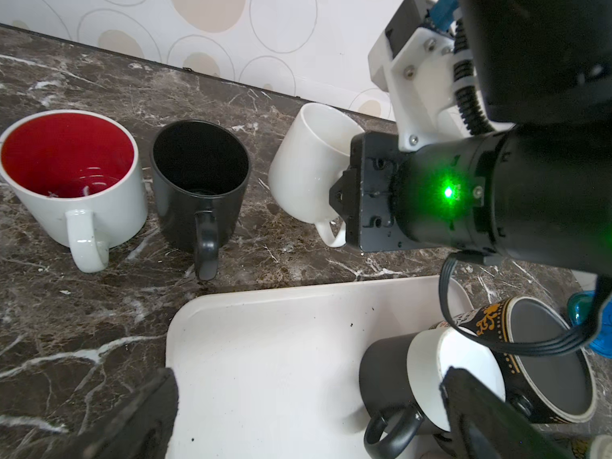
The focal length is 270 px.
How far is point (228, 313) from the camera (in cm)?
26.4
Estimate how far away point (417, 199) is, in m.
0.14
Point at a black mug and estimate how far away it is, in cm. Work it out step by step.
Position in the image: (199, 157)
Edge pixels: (177, 247), (211, 123)
Apparent size = √((211 - 177)² + (247 - 123)²) = 129 px
Actual size ≈ 11.6 cm
Distance = focal length · actual size / apparent size = 270 · 11.6 / 129 = 24.3 cm
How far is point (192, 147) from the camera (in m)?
0.26
